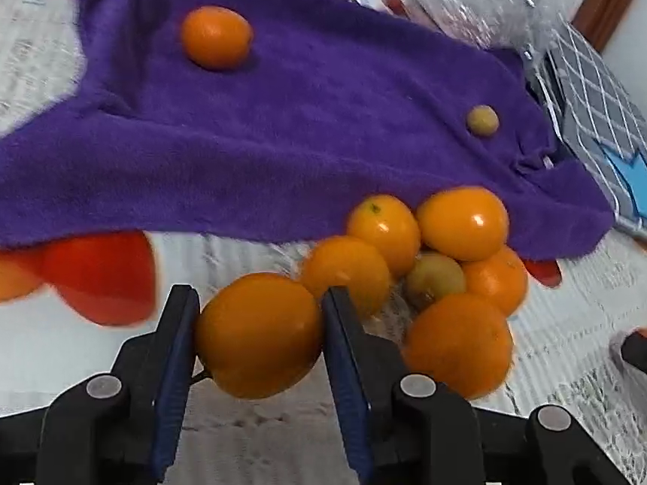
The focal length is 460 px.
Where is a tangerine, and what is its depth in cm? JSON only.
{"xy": [217, 37], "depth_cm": 25.0}
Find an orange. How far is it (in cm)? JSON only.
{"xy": [259, 334], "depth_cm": 10.4}
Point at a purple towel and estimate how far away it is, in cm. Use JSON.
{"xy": [305, 126], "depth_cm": 25.4}
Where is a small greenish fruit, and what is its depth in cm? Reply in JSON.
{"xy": [481, 120], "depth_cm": 31.2}
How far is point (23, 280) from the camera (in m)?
0.141
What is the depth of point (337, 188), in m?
0.186
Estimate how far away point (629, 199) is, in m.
0.320
